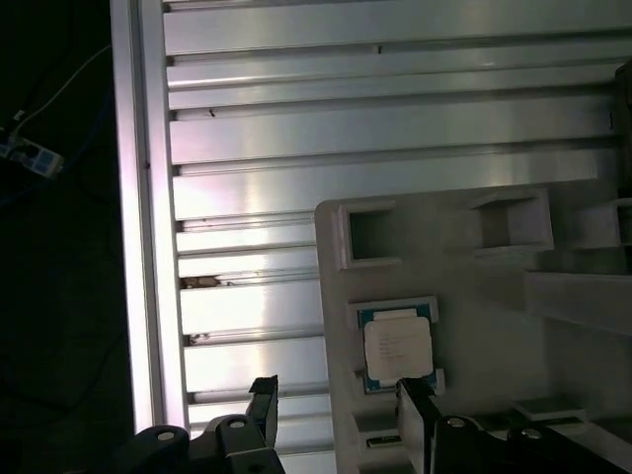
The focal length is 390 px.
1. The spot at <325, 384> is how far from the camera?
approximately 27.0 centimeters
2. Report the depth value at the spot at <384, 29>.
approximately 28.1 centimeters
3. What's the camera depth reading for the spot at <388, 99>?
approximately 28.0 centimeters
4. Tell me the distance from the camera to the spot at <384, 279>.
approximately 26.7 centimeters
